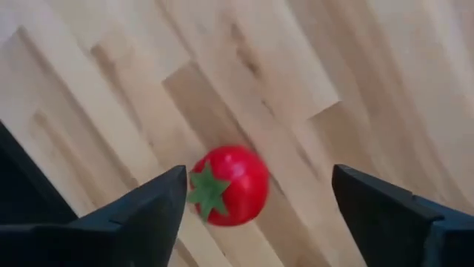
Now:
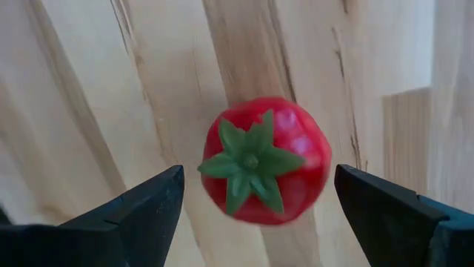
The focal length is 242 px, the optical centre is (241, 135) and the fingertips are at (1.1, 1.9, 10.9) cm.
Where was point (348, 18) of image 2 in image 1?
[261, 81]
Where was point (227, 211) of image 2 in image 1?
[205, 220]
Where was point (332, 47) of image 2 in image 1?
[259, 100]
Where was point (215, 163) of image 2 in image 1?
[191, 195]
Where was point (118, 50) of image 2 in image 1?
[138, 141]
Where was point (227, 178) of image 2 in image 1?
[199, 202]
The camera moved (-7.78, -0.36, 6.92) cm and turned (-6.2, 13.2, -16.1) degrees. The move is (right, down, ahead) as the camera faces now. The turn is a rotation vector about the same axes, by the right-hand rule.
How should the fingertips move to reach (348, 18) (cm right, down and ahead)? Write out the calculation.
In image 1: (261, 81)
Lens distortion: small
Without the rotation = (261, 81) rotated by (6.2, -13.2, 16.1) degrees = (224, 53)
Shift in x = 224 - 348 = -124 px
Pixels from centre = 224 - 241 = -17 px
Depth = (focal length × move right - pixels from centre × move ahead) / shift = (242 × (-7.78) - (-17) × 6.92) / (-124) = (-1882.76 - (-117.64)) / (-124) = -1765.12 / (-124) = 14.2 cm
Right of the camera = (x - centre x) × depth / focal length = (348 - 241) × 14.2 / 242 = 6.3 cm
Down from the camera = (y - centre y) × depth / focal length = (18 - 135) × 14.2 / 242 = -6.9 cm
From the fingertips = (right, down, depth) - fingertips = (6.3, -6.9, 14.2) - (1.1, 1.9, 10.9) = (5.2, -8.8, 3.3) cm
Between the fingers? no
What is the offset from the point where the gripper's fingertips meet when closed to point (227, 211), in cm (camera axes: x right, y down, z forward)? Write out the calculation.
In image 1: (205, 220)
Lens distortion: small
Without the rotation = (205, 220) rotated by (6.2, -13.2, 16.1) degrees = (127, 175)
Shift in x = 127 - 227 = -100 px
Pixels from centre = 127 - 241 = -114 px
Depth = (focal length × move right - pixels from centre × move ahead) / shift = (242 × (-7.78) - (-114) × 6.92) / (-100) = (-1882.76 - (-788.88)) / (-100) = -1093.88 / (-100) = 10.9 cm
Right of the camera = (x - centre x) × depth / focal length = (227 - 241) × 10.9 / 242 = -0.6 cm
Down from the camera = (y - centre y) × depth / focal length = (211 - 135) × 10.9 / 242 = 3.4 cm
From the fingertips = (right, down, depth) - fingertips = (-0.6, 3.4, 10.9) - (1.1, 1.9, 10.9) = (-1.7, 1.5, 0.0) cm
Between the fingers? maybe
